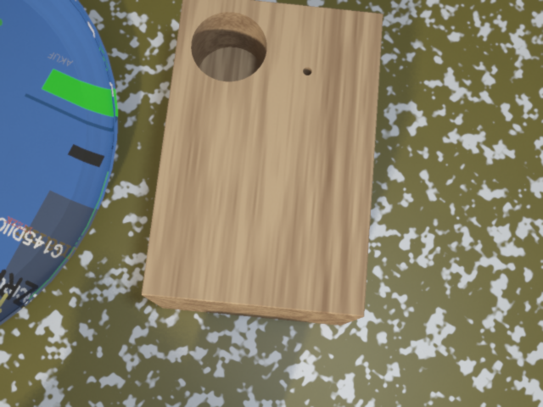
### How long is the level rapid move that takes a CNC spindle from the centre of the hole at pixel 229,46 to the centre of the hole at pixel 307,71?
3.9 cm

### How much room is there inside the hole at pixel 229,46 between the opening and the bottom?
3.7 cm

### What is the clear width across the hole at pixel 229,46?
3.6 cm

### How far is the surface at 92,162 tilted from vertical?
64 deg

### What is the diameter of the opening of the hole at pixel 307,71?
0.4 cm

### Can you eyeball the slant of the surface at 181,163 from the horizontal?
0 deg

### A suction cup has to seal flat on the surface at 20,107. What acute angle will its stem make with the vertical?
0 deg

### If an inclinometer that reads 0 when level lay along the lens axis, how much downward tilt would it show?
77 deg

